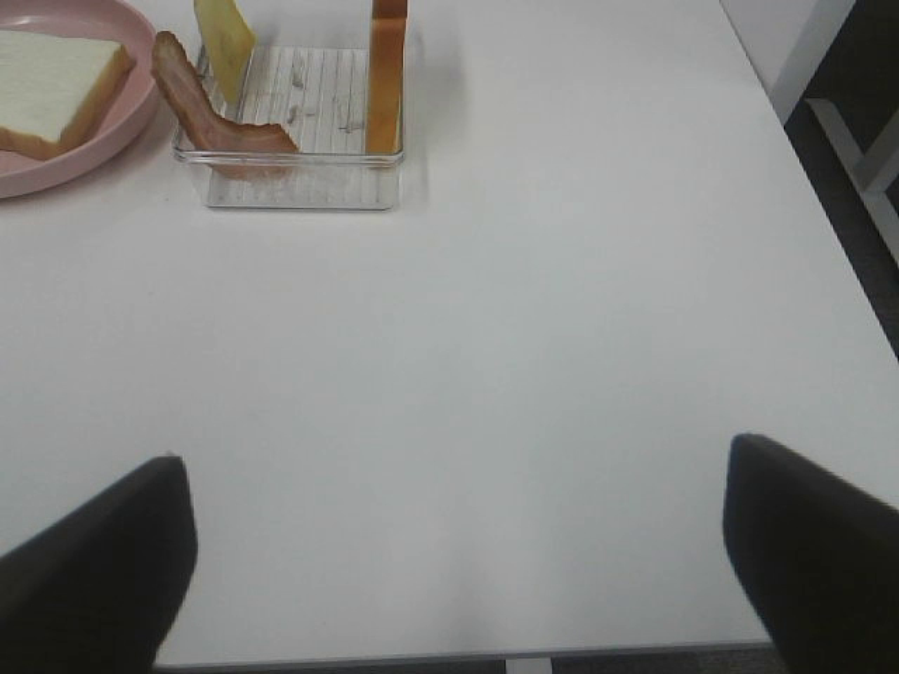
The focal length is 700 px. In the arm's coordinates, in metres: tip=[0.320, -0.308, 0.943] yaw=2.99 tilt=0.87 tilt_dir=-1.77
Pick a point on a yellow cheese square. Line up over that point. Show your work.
Yellow cheese square: at (226, 34)
Where the gripper would land: (408, 622)
Error right in the picture ≈ -0.131 m
Error up in the picture ≈ 0.366 m
Picture right, in the arm's axes = (cos(yaw), sin(yaw)) = (cos(2.99), sin(2.99)) = (-0.989, 0.151)
Picture up, in the arm's axes = (-sin(yaw), cos(yaw)) = (-0.151, -0.989)
Move = error right × picture right + error up × picture up = -0.131 × (-0.989, 0.151) + 0.366 × (-0.151, -0.989) = (0.074, -0.382) m
New position = tip + move = (0.320, -0.308) + (0.074, -0.382) = (0.394, -0.690) m
Length of the move = √(0.074² + (-0.382)²) = 0.389 m
Lined up already (within 0.02 m)? 0.389 ≥ 0.02, so no
